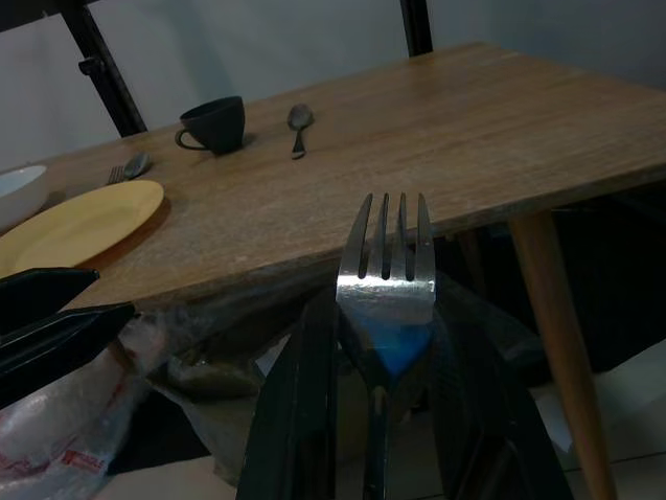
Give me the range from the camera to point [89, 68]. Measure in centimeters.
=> 107.4
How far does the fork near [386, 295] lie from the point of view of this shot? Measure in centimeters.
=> 9.6
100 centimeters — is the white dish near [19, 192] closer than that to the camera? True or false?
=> true
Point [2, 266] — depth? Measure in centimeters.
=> 46.0
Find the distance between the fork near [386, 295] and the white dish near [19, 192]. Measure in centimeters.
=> 63.7
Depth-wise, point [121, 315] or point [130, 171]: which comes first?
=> point [121, 315]
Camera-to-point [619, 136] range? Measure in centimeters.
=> 34.7
